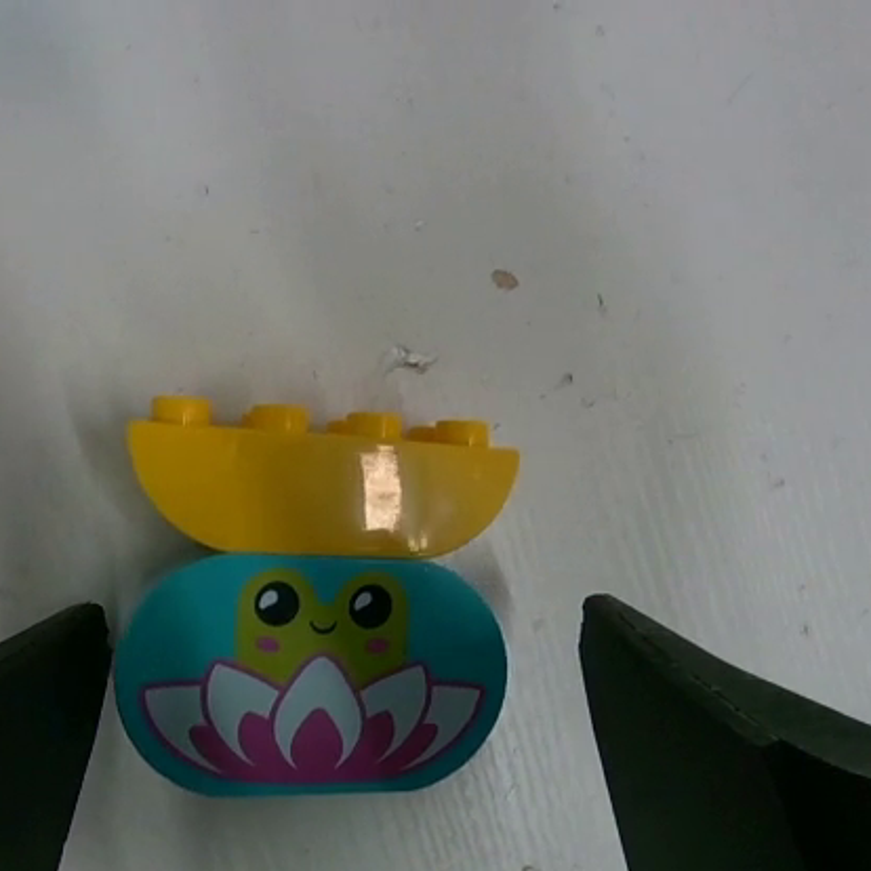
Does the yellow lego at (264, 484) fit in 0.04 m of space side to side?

Yes

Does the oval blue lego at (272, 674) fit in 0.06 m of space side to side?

Yes

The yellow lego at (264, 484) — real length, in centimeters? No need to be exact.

6

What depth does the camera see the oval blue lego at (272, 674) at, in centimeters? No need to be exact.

13

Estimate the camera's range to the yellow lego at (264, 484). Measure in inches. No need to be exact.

5

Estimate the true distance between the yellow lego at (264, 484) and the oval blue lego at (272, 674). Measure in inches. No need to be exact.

1

